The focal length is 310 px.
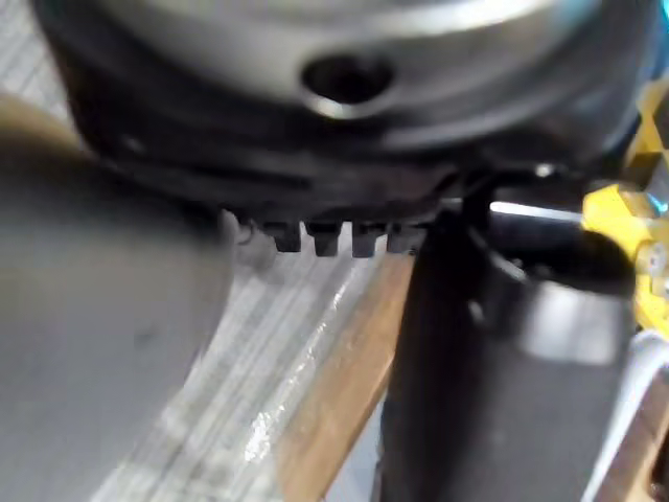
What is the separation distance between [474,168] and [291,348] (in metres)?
0.753

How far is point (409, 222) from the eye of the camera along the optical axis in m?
0.083

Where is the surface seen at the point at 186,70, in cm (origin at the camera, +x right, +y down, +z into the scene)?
(-2.2, -2.6, 4.1)

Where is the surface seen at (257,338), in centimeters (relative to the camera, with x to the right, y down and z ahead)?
(-21.5, 16.7, 73.5)

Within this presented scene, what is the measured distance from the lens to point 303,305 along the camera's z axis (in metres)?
0.749

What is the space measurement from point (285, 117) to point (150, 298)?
0.151ft

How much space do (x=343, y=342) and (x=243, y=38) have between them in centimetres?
72.4

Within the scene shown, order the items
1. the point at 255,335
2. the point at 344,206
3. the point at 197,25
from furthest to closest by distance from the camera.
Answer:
the point at 255,335 → the point at 344,206 → the point at 197,25

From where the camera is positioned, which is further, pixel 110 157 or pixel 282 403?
pixel 282 403

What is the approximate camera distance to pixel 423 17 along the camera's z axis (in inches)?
1.46

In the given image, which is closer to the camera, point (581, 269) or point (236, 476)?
point (581, 269)

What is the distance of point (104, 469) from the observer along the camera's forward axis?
62 mm

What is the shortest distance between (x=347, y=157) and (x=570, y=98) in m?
0.031

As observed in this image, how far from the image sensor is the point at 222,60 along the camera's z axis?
40 mm

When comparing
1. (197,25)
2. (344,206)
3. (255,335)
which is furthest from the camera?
(255,335)

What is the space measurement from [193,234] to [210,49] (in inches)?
1.95

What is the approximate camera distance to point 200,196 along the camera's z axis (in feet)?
0.198

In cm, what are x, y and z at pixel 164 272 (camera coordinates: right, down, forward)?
(-4.0, 0.1, 6.8)

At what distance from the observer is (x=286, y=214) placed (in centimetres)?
7.3

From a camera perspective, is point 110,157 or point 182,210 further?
point 182,210

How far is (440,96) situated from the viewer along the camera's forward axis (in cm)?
4.3

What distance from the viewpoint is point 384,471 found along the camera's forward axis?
3.04 inches

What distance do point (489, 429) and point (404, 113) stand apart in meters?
0.052
